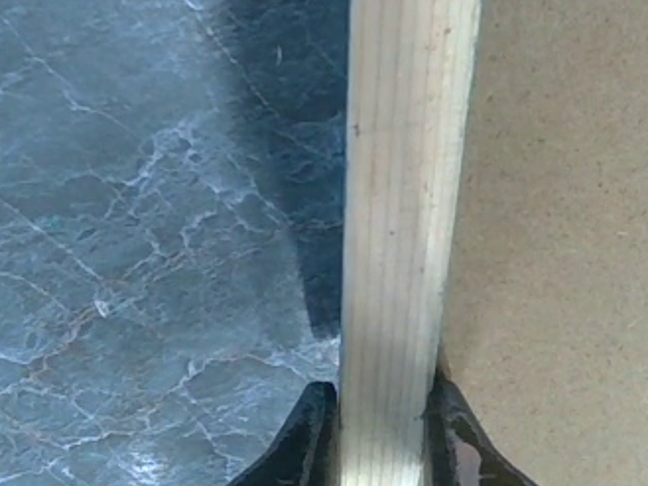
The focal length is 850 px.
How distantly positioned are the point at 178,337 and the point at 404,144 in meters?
0.062

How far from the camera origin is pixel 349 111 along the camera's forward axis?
11.3cm

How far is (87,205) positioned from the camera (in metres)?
0.137

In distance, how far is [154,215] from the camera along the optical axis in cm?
13.7

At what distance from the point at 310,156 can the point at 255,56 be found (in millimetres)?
18

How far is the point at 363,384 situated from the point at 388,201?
0.111 feet

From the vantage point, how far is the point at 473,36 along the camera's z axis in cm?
10.9

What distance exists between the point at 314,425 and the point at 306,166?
0.039 meters

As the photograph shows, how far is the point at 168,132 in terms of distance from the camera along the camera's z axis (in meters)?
0.128

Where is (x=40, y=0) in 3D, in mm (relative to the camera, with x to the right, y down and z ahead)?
(-37, -31, 116)

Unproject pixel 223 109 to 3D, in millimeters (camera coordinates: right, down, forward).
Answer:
(-14, -19, 125)

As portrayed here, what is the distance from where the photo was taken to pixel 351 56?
11.0cm

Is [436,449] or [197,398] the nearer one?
[436,449]

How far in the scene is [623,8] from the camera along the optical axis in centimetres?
11.1

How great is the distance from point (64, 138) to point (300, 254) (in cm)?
4.0

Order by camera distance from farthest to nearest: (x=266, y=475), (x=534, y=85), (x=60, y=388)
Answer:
(x=60, y=388)
(x=534, y=85)
(x=266, y=475)

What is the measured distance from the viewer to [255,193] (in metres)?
0.134

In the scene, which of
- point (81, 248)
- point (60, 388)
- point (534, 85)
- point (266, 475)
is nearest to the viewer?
point (266, 475)

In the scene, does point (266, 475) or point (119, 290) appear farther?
point (119, 290)

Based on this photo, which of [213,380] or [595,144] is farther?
[213,380]

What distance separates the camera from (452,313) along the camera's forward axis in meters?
0.146

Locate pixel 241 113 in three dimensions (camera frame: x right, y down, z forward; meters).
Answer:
(-0.012, -0.019, 0.125)

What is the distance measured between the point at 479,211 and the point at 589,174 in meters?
0.018
